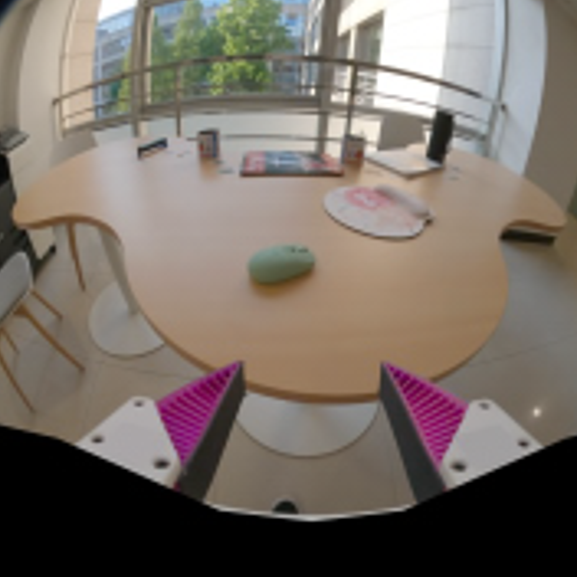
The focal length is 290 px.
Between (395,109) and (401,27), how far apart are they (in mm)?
836

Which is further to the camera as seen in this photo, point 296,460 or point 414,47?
point 414,47

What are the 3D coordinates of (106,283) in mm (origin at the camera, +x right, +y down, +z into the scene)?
(-1088, -2, 1457)

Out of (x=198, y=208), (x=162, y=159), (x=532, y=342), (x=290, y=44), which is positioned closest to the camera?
(x=198, y=208)

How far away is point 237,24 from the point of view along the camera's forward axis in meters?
1.38

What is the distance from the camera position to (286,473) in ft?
2.70

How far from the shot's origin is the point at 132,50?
1.36 metres

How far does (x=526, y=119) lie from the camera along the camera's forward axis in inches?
52.51

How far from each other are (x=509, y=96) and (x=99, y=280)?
3.39 meters

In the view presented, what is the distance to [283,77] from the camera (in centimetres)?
169.8

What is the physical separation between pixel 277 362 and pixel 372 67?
7.019 ft

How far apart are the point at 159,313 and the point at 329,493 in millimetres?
828

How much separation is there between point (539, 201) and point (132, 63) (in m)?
2.79

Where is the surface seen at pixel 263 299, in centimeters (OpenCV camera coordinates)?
(-3.2, 1.5, 37.7)

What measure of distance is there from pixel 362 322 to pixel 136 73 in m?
2.46

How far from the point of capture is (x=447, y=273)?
0.43 meters

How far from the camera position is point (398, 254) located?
0.47 meters

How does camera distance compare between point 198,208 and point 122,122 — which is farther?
point 122,122

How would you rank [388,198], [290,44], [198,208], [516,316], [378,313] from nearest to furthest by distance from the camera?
1. [378,313]
2. [198,208]
3. [388,198]
4. [516,316]
5. [290,44]

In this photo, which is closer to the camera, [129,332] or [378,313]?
[378,313]

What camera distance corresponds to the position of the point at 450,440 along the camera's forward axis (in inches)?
3.04

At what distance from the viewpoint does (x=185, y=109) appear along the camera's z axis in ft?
5.99

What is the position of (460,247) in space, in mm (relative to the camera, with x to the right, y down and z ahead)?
(338, -75, 489)
